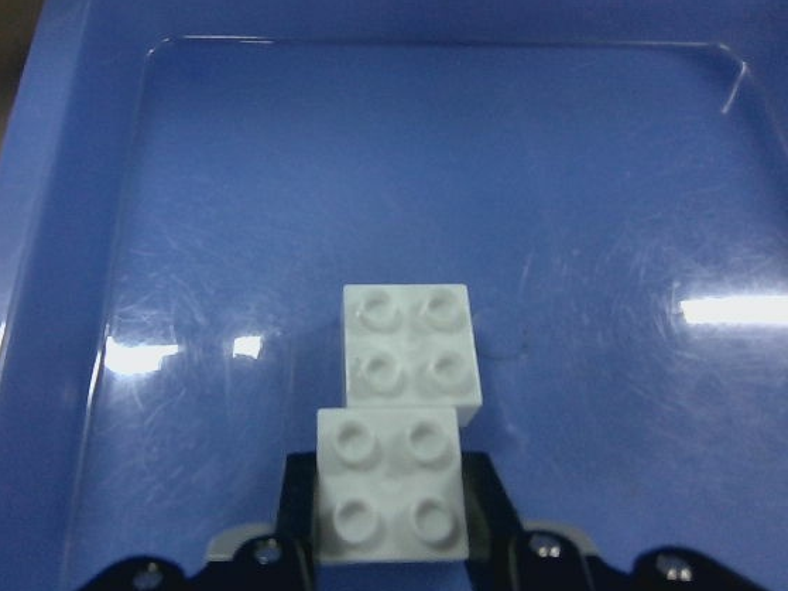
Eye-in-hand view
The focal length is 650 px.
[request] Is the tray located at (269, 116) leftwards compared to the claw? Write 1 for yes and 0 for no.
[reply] 1
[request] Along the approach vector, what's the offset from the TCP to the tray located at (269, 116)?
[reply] 6.9 cm
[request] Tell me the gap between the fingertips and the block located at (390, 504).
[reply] 2.0 cm
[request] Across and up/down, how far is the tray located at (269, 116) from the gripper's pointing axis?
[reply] 3.6 cm to the left; 10.0 cm up
